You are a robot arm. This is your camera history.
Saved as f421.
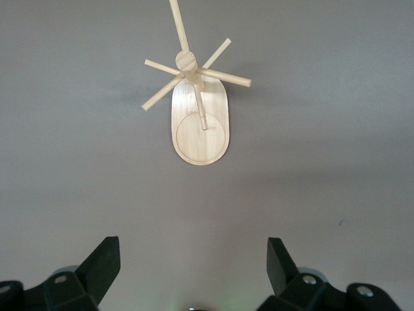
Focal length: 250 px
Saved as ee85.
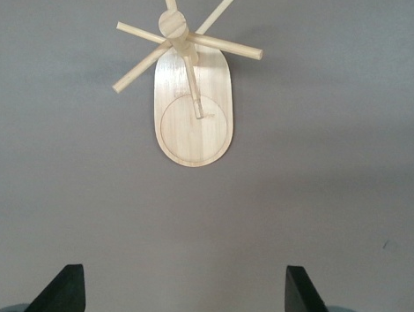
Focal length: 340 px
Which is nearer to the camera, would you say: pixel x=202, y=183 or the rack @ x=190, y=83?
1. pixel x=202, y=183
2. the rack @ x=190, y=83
2
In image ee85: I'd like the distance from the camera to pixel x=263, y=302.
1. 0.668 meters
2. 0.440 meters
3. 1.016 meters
1
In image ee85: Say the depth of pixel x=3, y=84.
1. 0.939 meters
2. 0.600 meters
2
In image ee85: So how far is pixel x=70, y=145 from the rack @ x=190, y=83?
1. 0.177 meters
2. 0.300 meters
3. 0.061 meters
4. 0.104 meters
2
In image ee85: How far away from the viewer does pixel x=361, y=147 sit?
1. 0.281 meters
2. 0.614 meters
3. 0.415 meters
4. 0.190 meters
2
